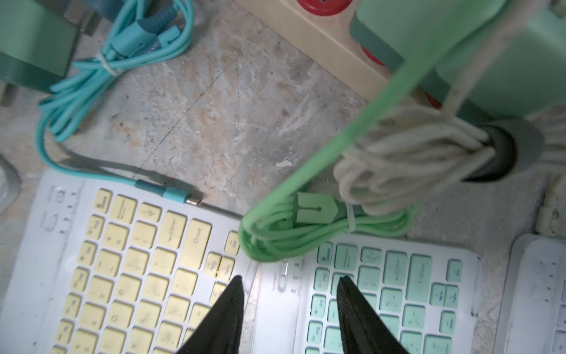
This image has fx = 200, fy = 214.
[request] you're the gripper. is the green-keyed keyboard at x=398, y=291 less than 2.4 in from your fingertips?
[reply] Nope
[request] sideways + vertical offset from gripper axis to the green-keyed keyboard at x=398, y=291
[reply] Right 2.9 in, down 1.5 in
